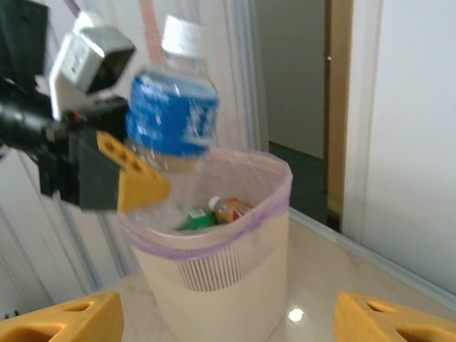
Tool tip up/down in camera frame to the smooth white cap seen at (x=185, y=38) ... Up.
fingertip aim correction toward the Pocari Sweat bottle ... Left 4 cm, up 3 cm.
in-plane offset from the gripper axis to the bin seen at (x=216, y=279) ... Left 2 cm, down 22 cm.
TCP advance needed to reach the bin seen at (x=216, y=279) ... 26 cm.
